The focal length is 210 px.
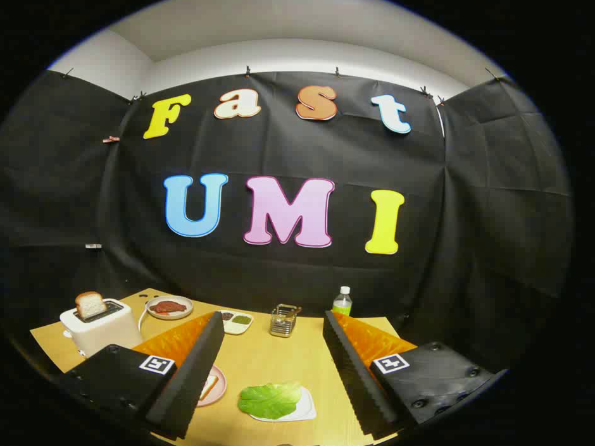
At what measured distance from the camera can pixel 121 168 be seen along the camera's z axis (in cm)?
85.0

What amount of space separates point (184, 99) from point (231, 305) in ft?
4.336

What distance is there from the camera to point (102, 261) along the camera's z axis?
756mm

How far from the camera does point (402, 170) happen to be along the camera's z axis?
0.872 metres

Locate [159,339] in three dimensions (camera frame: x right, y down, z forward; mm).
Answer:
(-77, 76, 80)

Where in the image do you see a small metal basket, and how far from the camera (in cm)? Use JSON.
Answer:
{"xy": [285, 320], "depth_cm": 61.9}

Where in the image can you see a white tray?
(305, 408)

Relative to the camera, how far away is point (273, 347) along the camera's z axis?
0.533 m

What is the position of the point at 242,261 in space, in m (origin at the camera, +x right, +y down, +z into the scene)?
(-0.238, 0.192, 0.862)

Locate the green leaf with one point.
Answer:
[269,400]

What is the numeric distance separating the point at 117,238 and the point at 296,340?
1.104 metres

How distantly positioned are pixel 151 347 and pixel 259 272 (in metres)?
0.817

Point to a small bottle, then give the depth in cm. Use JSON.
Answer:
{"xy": [342, 301], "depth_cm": 61.3}

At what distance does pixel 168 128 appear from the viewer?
0.857 m

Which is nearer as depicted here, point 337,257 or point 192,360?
point 192,360

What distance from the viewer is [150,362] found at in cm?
5.1

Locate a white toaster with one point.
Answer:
[98,325]

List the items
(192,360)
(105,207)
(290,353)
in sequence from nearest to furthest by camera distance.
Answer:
(192,360), (290,353), (105,207)

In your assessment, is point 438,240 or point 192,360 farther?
point 438,240

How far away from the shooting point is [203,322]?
113mm

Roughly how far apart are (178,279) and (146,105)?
1.276 m

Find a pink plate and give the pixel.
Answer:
(218, 388)

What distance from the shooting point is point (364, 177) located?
866 mm
